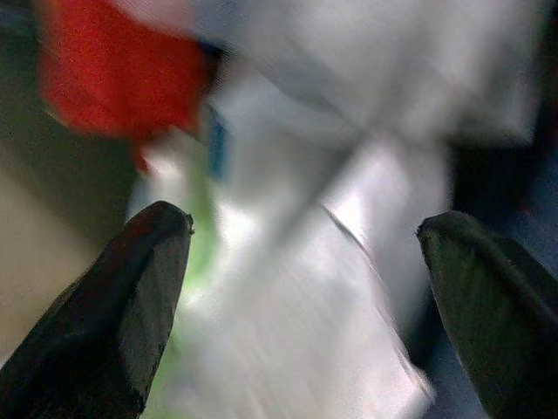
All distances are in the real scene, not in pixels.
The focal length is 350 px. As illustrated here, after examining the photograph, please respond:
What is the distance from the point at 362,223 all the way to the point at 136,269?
12.6 centimetres

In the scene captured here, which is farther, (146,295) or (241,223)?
(241,223)

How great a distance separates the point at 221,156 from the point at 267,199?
0.04 m

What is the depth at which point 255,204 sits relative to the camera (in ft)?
0.78

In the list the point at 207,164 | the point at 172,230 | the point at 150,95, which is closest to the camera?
the point at 172,230

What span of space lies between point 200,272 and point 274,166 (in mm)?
90

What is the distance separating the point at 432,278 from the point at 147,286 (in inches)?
2.90

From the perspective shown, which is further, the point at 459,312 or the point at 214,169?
the point at 214,169

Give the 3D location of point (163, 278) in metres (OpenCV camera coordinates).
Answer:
(-0.026, 0.016, 0.078)

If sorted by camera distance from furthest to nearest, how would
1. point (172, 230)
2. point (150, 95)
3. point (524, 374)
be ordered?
point (150, 95)
point (172, 230)
point (524, 374)

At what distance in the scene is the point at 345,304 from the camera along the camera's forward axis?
0.590 ft

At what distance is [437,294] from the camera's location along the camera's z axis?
0.09 metres

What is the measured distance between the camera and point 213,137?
0.659 feet

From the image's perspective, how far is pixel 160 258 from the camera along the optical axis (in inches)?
2.97

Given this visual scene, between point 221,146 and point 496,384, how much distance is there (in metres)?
0.17

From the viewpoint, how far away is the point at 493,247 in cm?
7.4

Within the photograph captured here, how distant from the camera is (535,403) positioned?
0.06 meters

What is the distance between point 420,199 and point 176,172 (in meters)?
0.14

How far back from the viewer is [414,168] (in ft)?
0.60

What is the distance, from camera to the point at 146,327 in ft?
0.23

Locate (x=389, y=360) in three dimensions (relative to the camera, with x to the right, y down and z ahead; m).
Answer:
(0.058, 0.082, 0.189)

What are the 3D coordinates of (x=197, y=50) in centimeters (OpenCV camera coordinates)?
(-3.9, -7.3, 16.4)

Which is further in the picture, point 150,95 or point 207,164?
point 207,164
